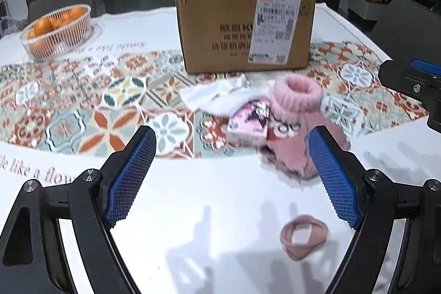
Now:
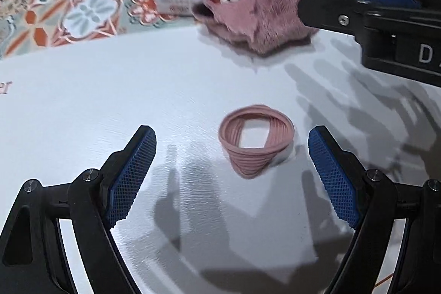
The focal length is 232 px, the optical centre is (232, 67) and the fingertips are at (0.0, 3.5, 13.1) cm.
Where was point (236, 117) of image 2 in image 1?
[291, 225]
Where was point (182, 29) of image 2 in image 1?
[247, 157]
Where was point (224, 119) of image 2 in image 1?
[283, 227]
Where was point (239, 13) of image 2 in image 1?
[294, 154]
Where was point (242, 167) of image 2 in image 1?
[294, 255]
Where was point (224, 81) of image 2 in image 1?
[281, 199]
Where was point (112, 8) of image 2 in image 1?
[184, 130]
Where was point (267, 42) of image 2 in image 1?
[311, 172]
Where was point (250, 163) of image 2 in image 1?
[299, 253]
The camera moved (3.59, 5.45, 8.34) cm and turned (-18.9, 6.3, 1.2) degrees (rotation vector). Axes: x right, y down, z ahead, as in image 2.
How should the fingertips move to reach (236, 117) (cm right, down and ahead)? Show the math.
Match in image 1: (291, 225)
Lens distortion: too large to triangulate
Depth by eye ≈ 15.6 cm
Right of the camera = (x - centre x) × depth / focal length = (236 - 232) × 15.6 / 232 = 0.3 cm
Down from the camera = (y - centre y) × depth / focal length = (117 - 67) × 15.6 / 232 = 3.4 cm
From the fingertips = (right, down, depth) - fingertips = (0.3, 3.4, 15.6) - (0.0, 3.5, 13.1) = (0.3, -0.1, 2.5) cm
If I closed now, would that point be between the fingertips? no
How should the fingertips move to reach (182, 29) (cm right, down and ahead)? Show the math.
Match in image 1: (247, 157)
Lens distortion: too large to triangulate
Depth by eye ≈ 21.8 cm
Right of the camera = (x - centre x) × depth / focal length = (182 - 232) × 21.8 / 232 = -4.7 cm
Down from the camera = (y - centre y) × depth / focal length = (29 - 67) × 21.8 / 232 = -3.6 cm
From the fingertips = (right, down, depth) - fingertips = (-4.7, -3.6, 21.8) - (0.0, 3.5, 13.1) = (-4.7, -7.1, 8.7) cm
If I closed now, would that point be between the fingertips? no
